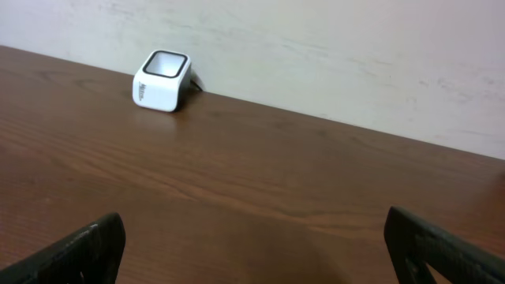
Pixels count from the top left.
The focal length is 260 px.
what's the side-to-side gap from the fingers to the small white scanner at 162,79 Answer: Left: 0.169 m
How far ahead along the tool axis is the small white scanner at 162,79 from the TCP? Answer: Approximately 0.413 m
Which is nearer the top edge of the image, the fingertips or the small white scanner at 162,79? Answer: The small white scanner at 162,79
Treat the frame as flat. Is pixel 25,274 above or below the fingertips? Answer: Below
